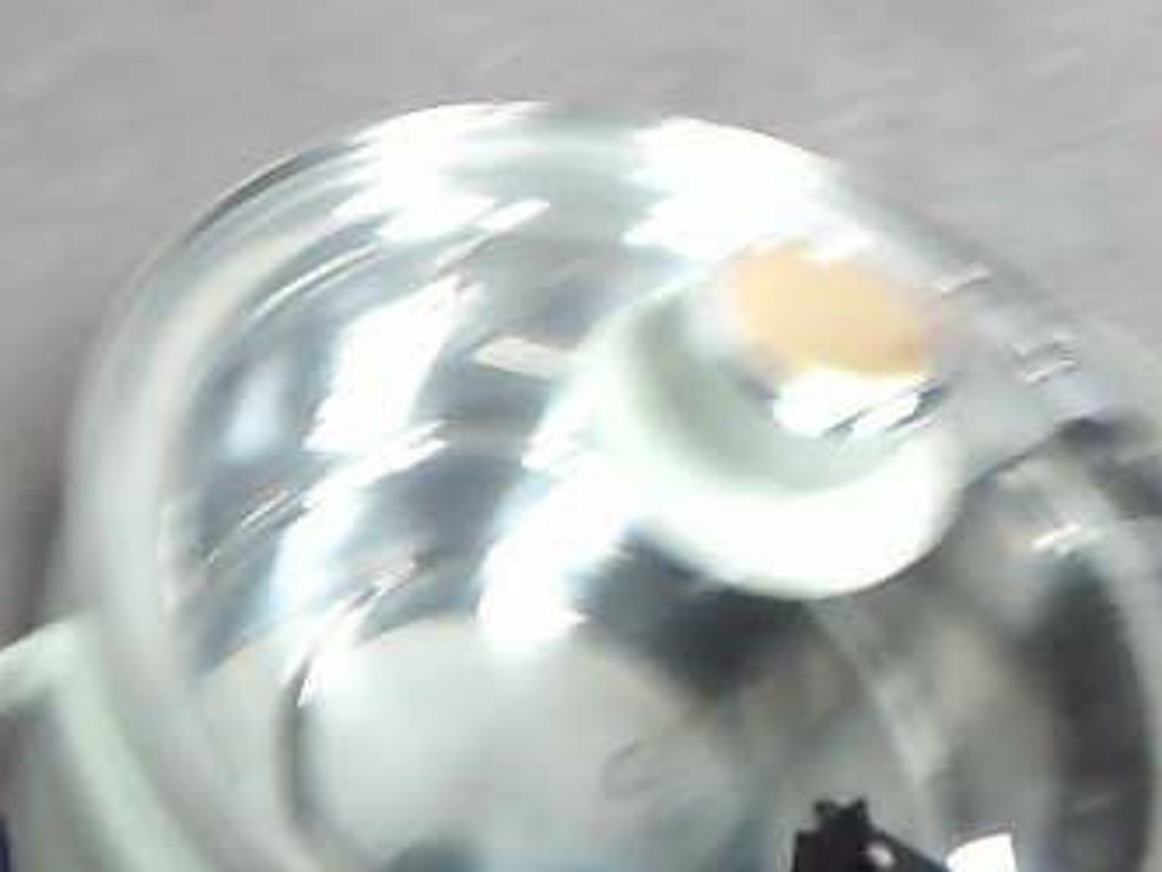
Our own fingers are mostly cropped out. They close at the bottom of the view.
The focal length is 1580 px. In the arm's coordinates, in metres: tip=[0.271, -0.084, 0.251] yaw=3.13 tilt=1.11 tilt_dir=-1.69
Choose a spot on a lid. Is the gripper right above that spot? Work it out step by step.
Lid: pixel (663, 649)
Spot straight below the gripper: below the image
Offset right in the image ≈ 0.119 m
Offset up in the image ≈ 0.211 m
Image right, in the arm's axes = (cos(yaw), sin(yaw)) = (cos(3.13), sin(3.13)) = (-1.000, 0.012)
Image up, in the arm's axes = (-sin(yaw), cos(yaw)) = (-0.012, -1.000)
Move = offset right × image right + offset up × image up = 0.119 × (-1.000, 0.012) + 0.211 × (-0.012, -1.000) = (-0.122, -0.210) m
New position = tip + move = (0.271, -0.084) + (-0.122, -0.210) = (0.149, -0.294) m
Distance to move = √((-0.122)² + (-0.210)²) = 0.243 m
Lined up (within 0.02 m)? 0.243 ≥ 0.02, so no
